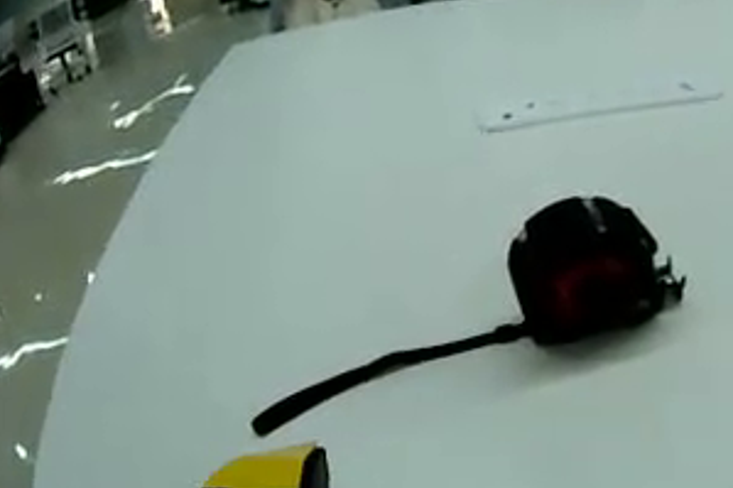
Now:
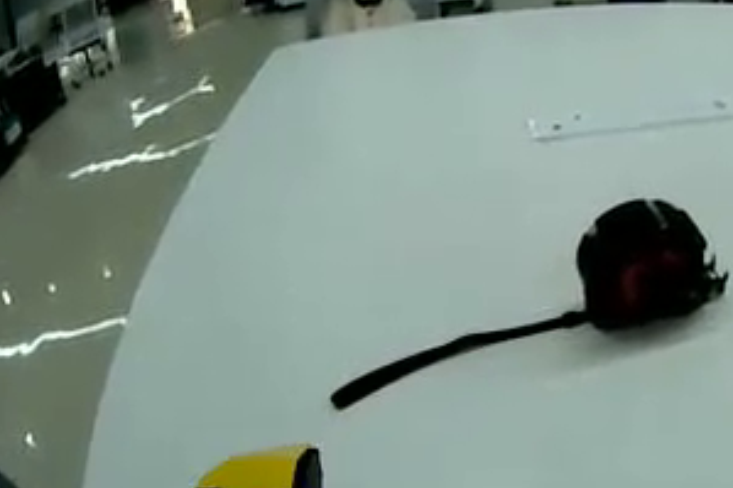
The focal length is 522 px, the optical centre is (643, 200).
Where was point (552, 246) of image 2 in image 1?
[497, 244]
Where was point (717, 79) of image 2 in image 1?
[684, 61]
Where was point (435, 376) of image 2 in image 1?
[364, 396]
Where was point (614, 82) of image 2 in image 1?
[574, 67]
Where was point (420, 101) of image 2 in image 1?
[371, 94]
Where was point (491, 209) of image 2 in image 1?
[433, 208]
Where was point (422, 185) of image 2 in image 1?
[365, 183]
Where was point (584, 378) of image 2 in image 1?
[530, 395]
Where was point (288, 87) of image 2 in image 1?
[242, 84]
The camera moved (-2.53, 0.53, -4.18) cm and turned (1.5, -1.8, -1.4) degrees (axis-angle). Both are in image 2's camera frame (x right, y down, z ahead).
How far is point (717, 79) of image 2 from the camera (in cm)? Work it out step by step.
Match in image 1: (684, 61)
Lens distortion: small
With the camera's turn undone = (684, 61) rotated by (-1.5, 1.8, 1.4) degrees = (703, 76)
Shift in x = 703 - 717 = -14 px
Pixels from centre = 703 - 643 = 60 px
Depth = (focal length × move right - pixels from centre × move ahead) / shift = (522 × (-2.53) - 60 × (-4.18)) / (-14) = (-1320.66 - (-250.8)) / (-14) = -1069.86 / (-14) = 76.4 cm
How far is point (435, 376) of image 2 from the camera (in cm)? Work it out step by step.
Match in image 1: (364, 396)
Lens distortion: too large to triangulate
Depth ≈ 31.0 cm
